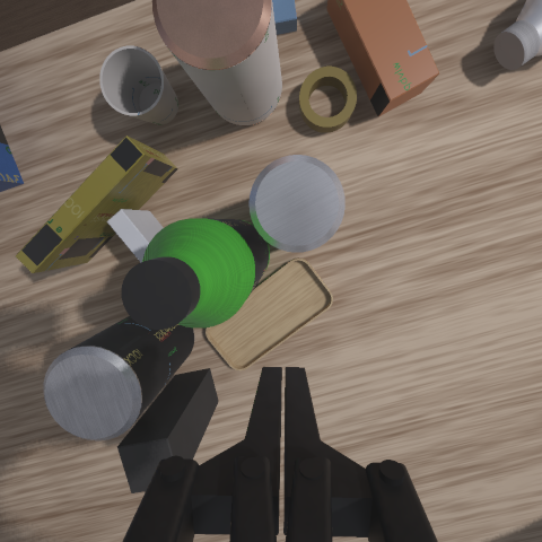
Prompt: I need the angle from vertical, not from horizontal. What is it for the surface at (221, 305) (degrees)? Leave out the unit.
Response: 28

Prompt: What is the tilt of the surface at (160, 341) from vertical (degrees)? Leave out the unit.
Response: 0

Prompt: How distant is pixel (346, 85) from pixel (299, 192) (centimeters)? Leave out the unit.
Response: 15.4

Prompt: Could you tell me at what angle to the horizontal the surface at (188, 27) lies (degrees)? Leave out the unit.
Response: 0

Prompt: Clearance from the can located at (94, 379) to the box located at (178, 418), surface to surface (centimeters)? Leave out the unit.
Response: 0.9

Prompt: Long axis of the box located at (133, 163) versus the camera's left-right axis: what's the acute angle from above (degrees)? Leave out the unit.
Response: 43

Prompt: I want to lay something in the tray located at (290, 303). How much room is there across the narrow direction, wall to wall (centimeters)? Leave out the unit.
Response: 5.4

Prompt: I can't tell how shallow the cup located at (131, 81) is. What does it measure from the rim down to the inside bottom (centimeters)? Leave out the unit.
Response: 4.7

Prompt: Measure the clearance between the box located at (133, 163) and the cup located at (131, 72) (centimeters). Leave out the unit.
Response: 1.9

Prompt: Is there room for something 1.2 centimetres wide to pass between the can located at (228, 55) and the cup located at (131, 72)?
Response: Yes.

